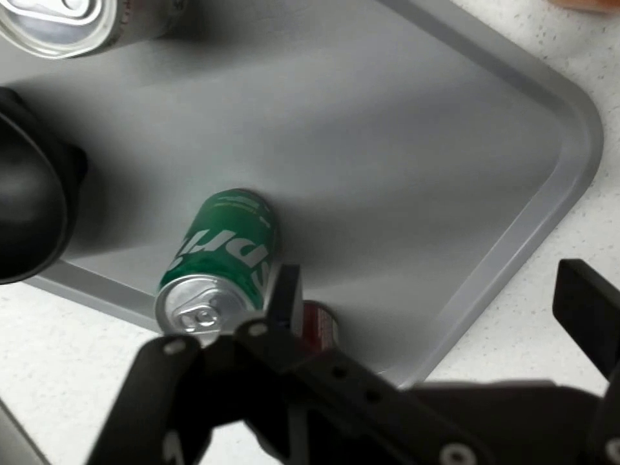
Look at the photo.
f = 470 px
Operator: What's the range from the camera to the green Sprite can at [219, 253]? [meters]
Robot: Depth: 0.258 meters.
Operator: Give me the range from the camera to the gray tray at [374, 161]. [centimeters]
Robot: Close to 32.2 centimeters.
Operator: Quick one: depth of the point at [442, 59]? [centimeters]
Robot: It's roughly 28.9 centimeters from the lens.
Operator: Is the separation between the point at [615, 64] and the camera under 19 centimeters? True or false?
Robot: false
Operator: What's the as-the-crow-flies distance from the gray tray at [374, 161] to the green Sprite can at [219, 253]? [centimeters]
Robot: approx 12.8 centimeters
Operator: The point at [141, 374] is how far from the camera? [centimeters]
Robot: Estimated at 9.9 centimeters.
